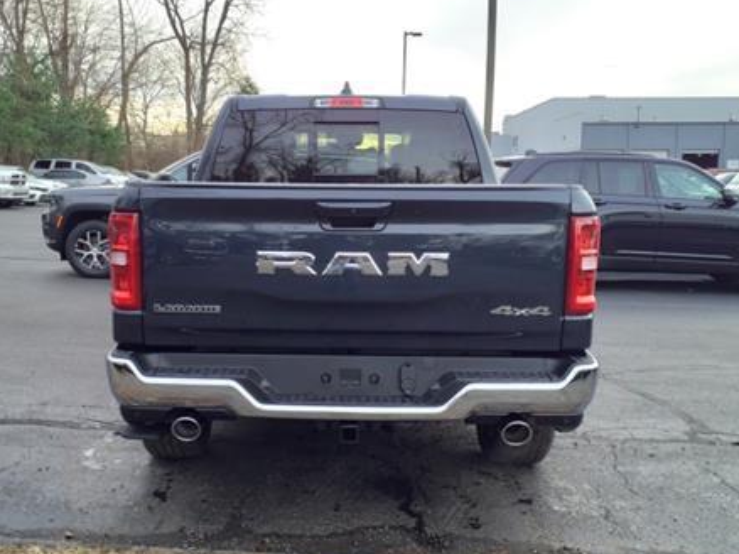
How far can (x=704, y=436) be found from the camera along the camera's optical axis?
5027mm

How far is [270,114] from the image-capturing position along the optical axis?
4.63m

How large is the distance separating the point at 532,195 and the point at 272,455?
2244 mm

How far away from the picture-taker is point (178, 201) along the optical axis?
316 cm

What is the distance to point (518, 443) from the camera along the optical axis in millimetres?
3347

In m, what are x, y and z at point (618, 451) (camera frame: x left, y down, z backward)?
(-1.55, 1.09, -4.68)

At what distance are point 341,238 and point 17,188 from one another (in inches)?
1061

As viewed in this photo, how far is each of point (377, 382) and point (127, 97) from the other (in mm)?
50473

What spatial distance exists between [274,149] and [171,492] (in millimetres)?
2123

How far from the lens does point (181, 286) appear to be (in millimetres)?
3198

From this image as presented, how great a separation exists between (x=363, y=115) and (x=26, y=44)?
45702 millimetres

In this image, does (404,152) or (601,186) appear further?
(601,186)

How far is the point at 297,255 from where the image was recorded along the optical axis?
10.5ft

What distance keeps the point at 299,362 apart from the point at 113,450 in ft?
6.03

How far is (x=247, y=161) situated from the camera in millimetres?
4565

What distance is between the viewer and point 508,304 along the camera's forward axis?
3.25 metres

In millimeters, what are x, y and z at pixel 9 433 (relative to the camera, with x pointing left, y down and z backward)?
(2344, 1012, -4623)

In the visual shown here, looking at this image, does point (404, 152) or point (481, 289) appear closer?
point (481, 289)

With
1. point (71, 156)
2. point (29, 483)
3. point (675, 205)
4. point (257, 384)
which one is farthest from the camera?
point (71, 156)

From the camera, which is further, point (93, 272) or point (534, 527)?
point (93, 272)

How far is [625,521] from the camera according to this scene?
374 cm

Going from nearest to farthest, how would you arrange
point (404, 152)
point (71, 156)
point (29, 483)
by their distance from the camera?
point (29, 483) → point (404, 152) → point (71, 156)

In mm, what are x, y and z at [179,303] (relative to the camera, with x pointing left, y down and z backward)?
(835, 114, -3207)
